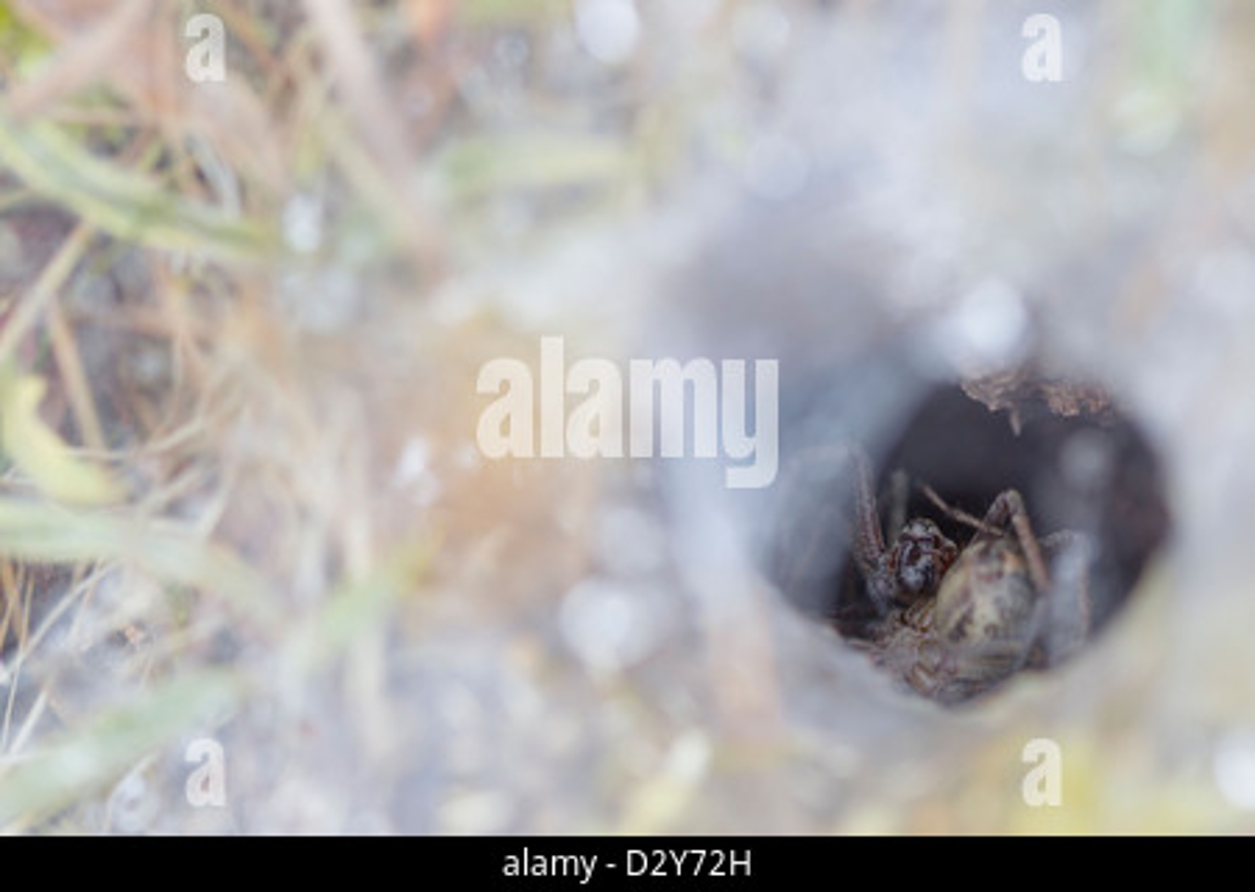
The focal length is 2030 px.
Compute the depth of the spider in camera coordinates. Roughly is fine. Maybe 11 cm.
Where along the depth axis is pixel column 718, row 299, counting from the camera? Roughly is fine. The depth is 9 cm.
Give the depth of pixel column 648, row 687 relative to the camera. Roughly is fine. It's about 9 cm away.
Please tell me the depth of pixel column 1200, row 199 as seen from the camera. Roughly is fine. Somewhere near 8 cm.
